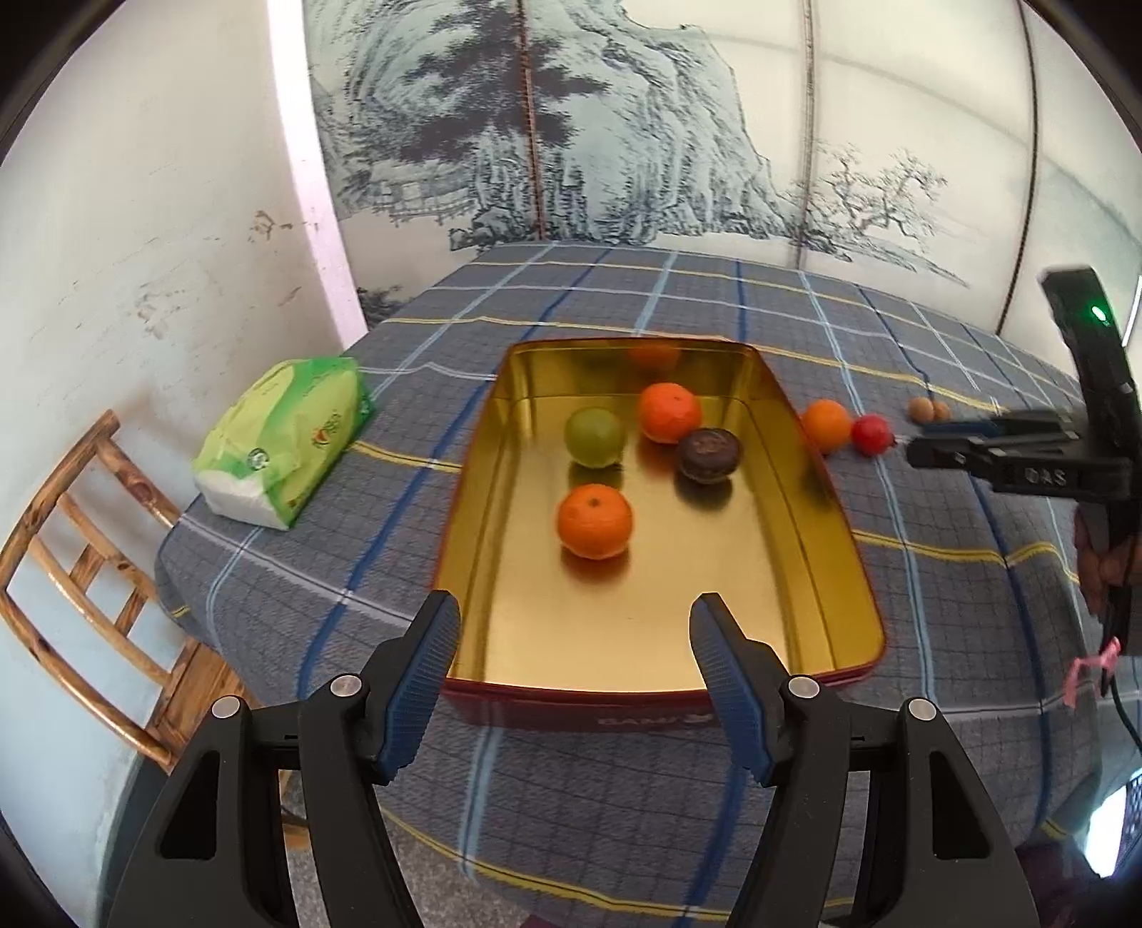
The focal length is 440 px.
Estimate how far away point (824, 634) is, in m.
0.18
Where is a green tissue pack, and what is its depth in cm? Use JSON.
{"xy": [286, 443], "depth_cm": 24.6}
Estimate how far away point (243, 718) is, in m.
0.06
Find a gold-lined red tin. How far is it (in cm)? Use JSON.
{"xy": [821, 493], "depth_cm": 19.4}
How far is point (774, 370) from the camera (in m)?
0.35
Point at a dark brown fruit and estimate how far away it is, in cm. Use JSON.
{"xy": [709, 454], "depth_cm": 24.6}
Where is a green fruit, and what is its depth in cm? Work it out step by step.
Position in the image: (594, 437)
Edge pixels: (564, 438), (627, 438)
Apparent size = 627 - 564 = 63 px
Physical size: about 3.7 cm
Depth = focal length * physical size / apparent size = 440 * 3.7 / 63 = 25.8 cm
